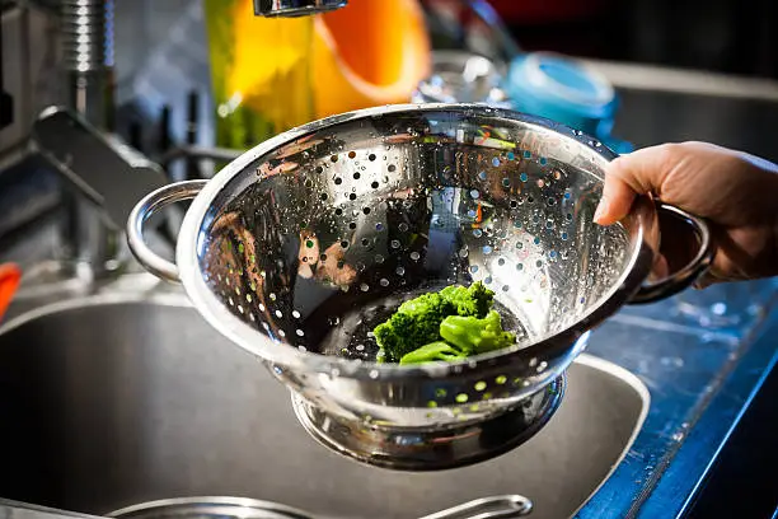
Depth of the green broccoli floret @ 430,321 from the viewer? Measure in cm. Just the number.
87.7
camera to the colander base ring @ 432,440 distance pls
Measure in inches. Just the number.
32.5
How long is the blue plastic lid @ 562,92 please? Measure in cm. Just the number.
9.0
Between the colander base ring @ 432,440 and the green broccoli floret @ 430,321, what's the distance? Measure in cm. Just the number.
7.6
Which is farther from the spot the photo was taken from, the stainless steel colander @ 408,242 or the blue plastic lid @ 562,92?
blue plastic lid
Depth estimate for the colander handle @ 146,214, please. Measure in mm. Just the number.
858
